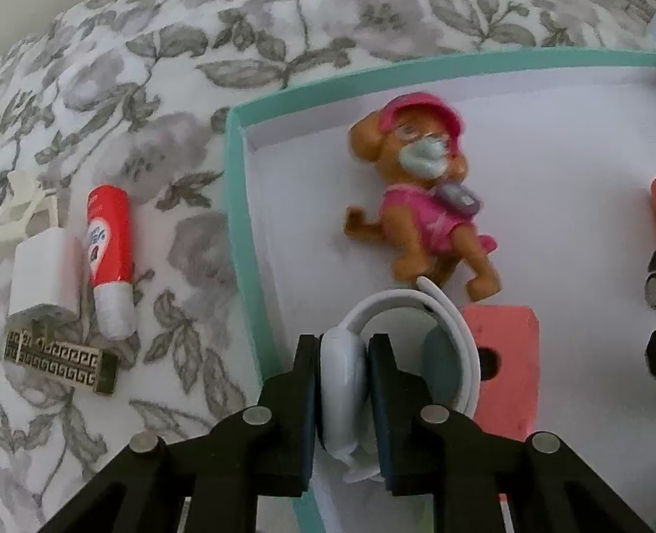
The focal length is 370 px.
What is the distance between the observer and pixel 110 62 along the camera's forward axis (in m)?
0.198

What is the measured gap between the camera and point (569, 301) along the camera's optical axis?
0.425 feet

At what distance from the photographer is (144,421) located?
0.139 metres

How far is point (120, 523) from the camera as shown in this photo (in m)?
0.046

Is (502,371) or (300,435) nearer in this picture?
(300,435)

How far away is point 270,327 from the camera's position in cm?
12.8

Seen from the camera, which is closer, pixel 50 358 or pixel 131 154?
pixel 50 358

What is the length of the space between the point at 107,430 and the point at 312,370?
4.68 inches

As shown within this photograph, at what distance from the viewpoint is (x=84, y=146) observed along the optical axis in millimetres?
191

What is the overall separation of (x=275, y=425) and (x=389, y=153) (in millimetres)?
98

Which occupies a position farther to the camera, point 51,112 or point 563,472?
point 51,112

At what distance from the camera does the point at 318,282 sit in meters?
0.145

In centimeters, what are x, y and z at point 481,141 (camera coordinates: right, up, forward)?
(7.2, 5.9, 15.5)

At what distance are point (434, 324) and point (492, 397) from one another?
0.037 metres

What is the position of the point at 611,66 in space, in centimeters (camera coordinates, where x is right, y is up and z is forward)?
(17.1, 11.9, 14.7)

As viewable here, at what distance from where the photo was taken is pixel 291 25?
0.193 meters

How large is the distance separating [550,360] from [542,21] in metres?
0.215
